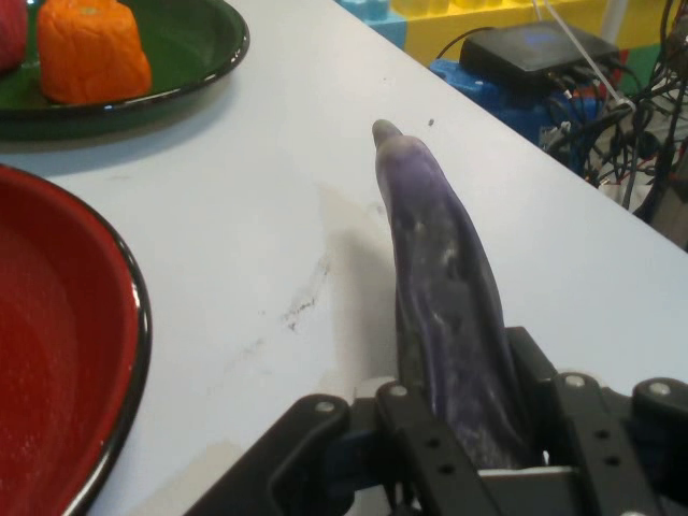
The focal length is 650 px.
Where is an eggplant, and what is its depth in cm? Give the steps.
Pixel: (446, 312)
Edge pixels: (396, 309), (494, 283)
Size in pixels = √((494 - 396)² + (309 - 283)²) = 101 px
Actual size ≈ 2.9 cm
Distance = focal length × actual size / size in pixels = 650 × 2.9 / 101 = 18.7 cm
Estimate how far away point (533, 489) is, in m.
0.108
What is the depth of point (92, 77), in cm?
36.3
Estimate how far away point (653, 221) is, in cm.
60.2
